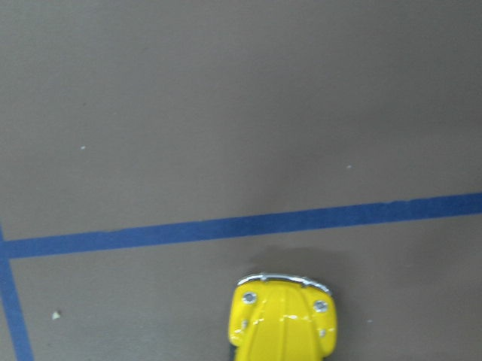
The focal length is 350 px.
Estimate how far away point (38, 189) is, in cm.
17.6
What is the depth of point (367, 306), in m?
0.174
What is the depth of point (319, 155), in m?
0.163
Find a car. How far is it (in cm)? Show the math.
Pixel: (283, 313)
Endpoints: (230, 317), (336, 317)
Size in pixels = 336 - 230 = 106 px
Actual size: about 4.7 cm
Depth = focal length * actual size / size in pixels = 350 * 4.7 / 106 = 15.5 cm
